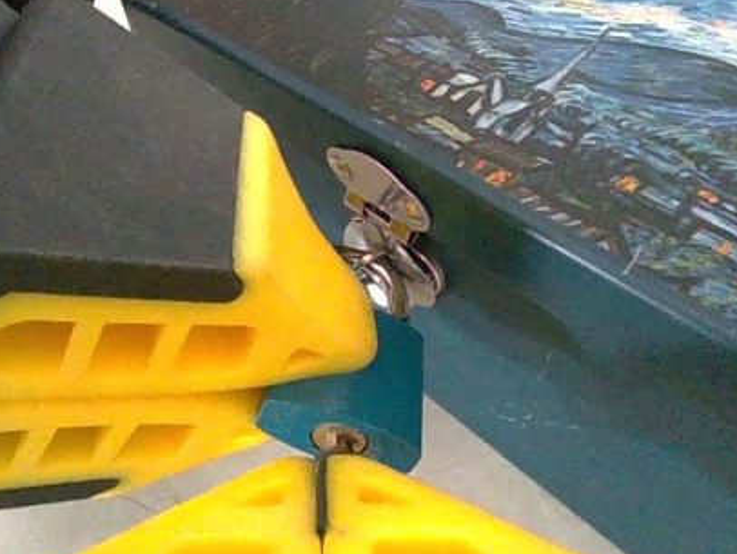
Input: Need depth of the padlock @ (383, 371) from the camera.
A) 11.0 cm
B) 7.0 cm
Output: A) 11.0 cm
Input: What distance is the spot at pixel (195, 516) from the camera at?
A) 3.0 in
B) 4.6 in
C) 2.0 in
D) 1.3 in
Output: A) 3.0 in
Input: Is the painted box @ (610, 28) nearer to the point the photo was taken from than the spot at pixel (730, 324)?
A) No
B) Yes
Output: A) No
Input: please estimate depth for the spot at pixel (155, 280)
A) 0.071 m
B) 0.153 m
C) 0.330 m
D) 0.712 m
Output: A) 0.071 m
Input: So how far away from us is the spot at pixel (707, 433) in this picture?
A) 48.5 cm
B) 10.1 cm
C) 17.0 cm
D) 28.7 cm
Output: B) 10.1 cm
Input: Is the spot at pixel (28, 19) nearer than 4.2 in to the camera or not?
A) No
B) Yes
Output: B) Yes
